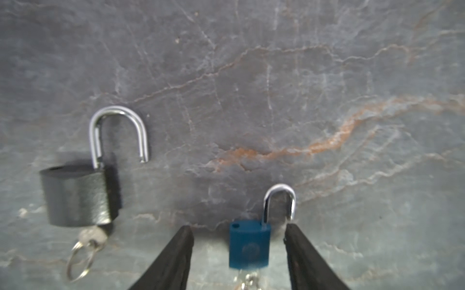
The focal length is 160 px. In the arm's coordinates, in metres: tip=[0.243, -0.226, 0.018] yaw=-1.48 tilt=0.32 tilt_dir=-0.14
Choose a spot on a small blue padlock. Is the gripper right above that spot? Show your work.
Small blue padlock: pixel (250, 247)
Going straight down, the gripper lands at: (234, 237)
Error right in the picture ≈ 0.009 m
Error up in the picture ≈ -0.006 m
Picture right, in the arm's axes = (cos(yaw), sin(yaw)) = (cos(-1.48), sin(-1.48)) = (0.091, -0.996)
Picture up, in the arm's axes = (-sin(yaw), cos(yaw)) = (0.996, 0.091)
Move = error right · picture right + error up · picture up = 0.009 · (0.091, -0.996) + (-0.006) · (0.996, 0.091) = (-0.005, -0.010) m
Goal = tip + move = (0.243, -0.226) + (-0.005, -0.010) = (0.238, -0.236) m
Distance to move = √((-0.005)² + (-0.010)²) = 0.011 m
Lined up (within 0.02 m)? 0.011 < 0.02, so yes
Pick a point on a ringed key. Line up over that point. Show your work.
Ringed key: pixel (93, 237)
Going straight down, the gripper lands at: (234, 237)
Error right in the picture ≈ -0.081 m
Error up in the picture ≈ 0.000 m
Picture right, in the arm's axes = (cos(yaw), sin(yaw)) = (cos(-1.48), sin(-1.48)) = (0.091, -0.996)
Picture up, in the arm's axes = (-sin(yaw), cos(yaw)) = (0.996, 0.091)
Move = error right · picture right + error up · picture up = -0.081 · (0.091, -0.996) + 0.000 · (0.996, 0.091) = (-0.007, 0.081) m
Goal = tip + move = (0.243, -0.226) + (-0.007, 0.081) = (0.236, -0.145) m
Distance to move = √((-0.007)² + 0.081²) = 0.081 m
Lined up before the move (within 0.02 m)? 0.081 ≥ 0.02, so no
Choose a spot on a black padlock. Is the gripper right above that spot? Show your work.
Black padlock: pixel (75, 198)
Going straight down, the gripper lands at: (234, 237)
Error right in the picture ≈ -0.082 m
Error up in the picture ≈ 0.026 m
Picture right, in the arm's axes = (cos(yaw), sin(yaw)) = (cos(-1.48), sin(-1.48)) = (0.091, -0.996)
Picture up, in the arm's axes = (-sin(yaw), cos(yaw)) = (0.996, 0.091)
Move = error right · picture right + error up · picture up = -0.082 · (0.091, -0.996) + 0.026 · (0.996, 0.091) = (0.018, 0.084) m
Goal = tip + move = (0.243, -0.226) + (0.018, 0.084) = (0.261, -0.142) m
Distance to move = √(0.018² + 0.084²) = 0.086 m
Lined up (within 0.02 m)? 0.086 ≥ 0.02, so no
